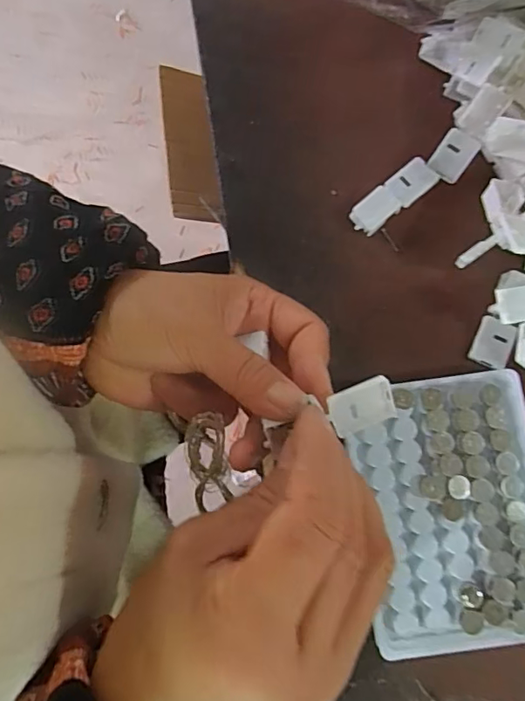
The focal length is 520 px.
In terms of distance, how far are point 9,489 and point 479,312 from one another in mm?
251

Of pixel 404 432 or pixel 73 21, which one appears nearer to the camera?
pixel 404 432

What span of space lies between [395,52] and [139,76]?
942mm

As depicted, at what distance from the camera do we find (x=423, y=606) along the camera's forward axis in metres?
0.276

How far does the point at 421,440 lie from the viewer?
0.925ft

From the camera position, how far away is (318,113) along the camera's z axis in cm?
31.5

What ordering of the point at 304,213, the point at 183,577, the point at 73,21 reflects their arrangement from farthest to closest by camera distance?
1. the point at 73,21
2. the point at 304,213
3. the point at 183,577

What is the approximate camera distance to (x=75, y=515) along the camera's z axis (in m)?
0.235

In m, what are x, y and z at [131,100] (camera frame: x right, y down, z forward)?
(-0.283, -0.539, 1.081)

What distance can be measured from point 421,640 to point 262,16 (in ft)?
1.199

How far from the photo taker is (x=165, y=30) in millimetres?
1088

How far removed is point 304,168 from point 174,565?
9.02 inches

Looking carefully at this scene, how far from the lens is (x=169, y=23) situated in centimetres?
108.1

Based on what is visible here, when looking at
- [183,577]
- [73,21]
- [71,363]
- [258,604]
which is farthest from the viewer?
[73,21]

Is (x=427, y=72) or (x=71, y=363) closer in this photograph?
(x=71, y=363)

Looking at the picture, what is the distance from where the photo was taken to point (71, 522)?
0.231 metres

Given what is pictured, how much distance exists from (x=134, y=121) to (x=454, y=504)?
105.0 cm

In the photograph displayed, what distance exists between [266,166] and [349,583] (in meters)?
0.233

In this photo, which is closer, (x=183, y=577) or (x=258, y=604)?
(x=258, y=604)

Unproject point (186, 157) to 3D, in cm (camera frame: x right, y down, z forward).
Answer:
(-12.7, -32.1, 84.1)

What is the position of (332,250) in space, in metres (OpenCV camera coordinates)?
(0.042, -0.060, 0.305)

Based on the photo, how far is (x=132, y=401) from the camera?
25.4 cm

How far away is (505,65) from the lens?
0.283m
